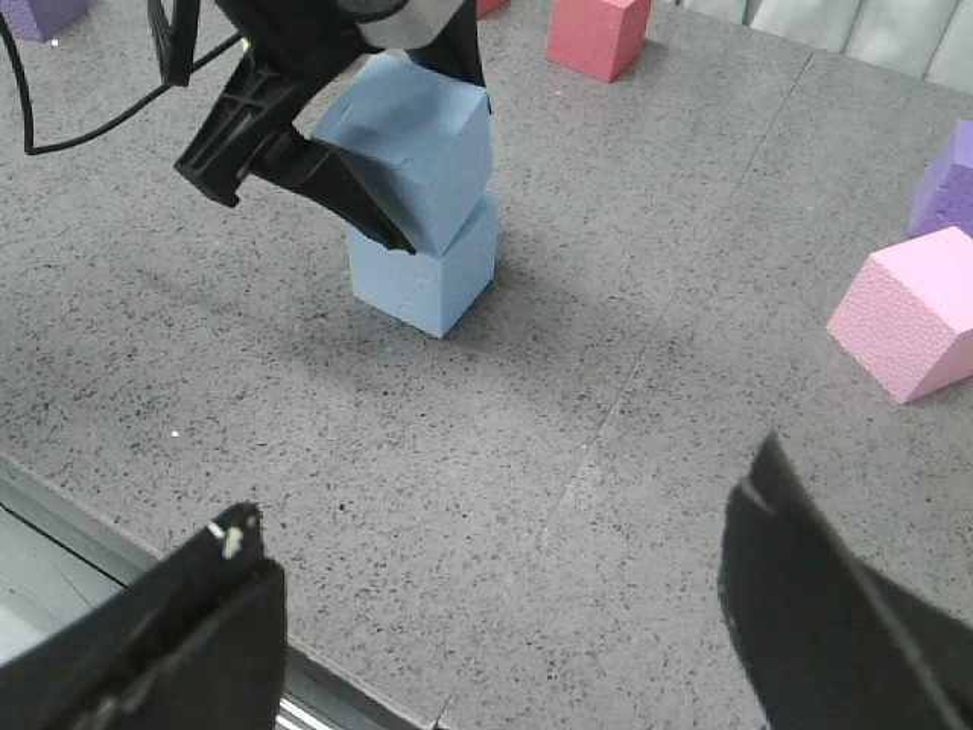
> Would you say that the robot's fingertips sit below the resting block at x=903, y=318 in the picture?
Yes
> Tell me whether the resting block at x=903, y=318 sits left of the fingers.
No
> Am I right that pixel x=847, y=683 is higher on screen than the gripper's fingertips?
No
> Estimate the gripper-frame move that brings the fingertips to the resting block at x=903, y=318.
Right: 8.3 in, down: 2.0 in and forward: 10.7 in
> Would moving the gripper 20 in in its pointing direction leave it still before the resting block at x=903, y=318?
No
